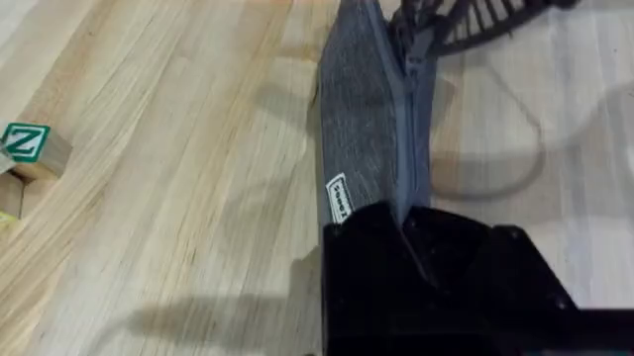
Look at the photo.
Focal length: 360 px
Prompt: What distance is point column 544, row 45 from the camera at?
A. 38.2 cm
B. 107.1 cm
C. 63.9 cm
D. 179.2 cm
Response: A

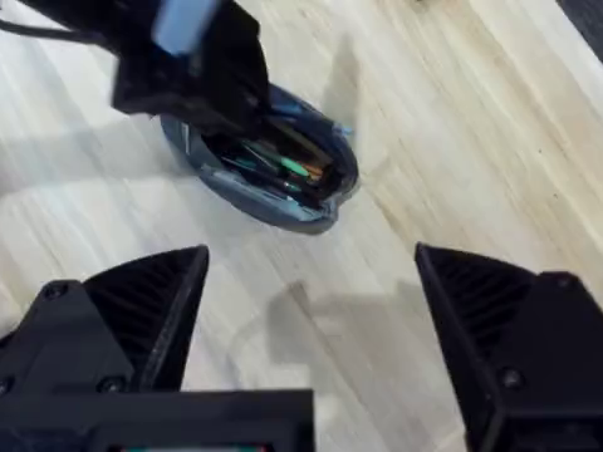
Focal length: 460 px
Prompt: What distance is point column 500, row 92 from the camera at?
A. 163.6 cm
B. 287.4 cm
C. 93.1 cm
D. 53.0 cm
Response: D

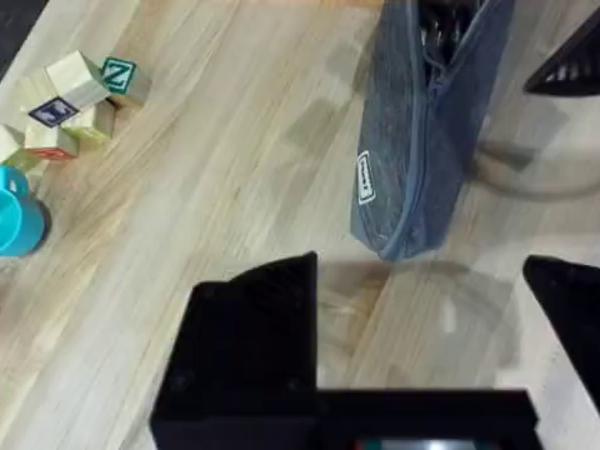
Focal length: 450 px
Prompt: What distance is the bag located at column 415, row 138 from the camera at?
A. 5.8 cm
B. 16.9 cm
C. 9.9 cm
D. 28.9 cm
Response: D

